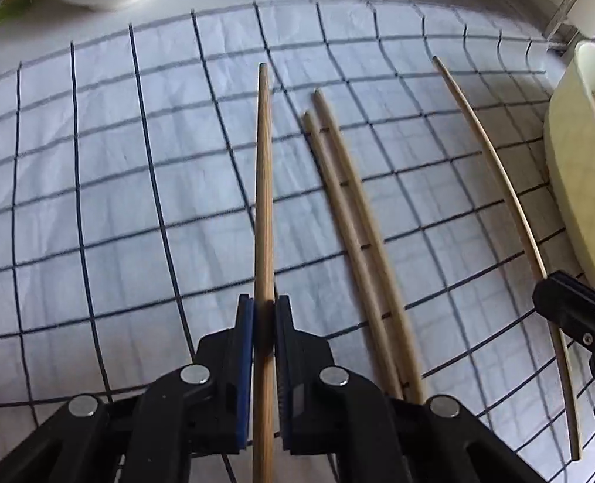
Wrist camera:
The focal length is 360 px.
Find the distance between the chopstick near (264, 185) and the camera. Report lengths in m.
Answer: It's 0.143 m away.
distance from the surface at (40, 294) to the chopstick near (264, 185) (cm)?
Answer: It's about 13.5 cm.
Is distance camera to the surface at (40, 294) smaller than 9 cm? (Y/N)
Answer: N
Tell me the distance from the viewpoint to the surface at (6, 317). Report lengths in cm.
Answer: 14.6 cm, roughly.
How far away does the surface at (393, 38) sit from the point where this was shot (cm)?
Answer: It's 25.4 cm away.
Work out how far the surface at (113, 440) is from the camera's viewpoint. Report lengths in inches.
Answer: I'd say 2.4 in.
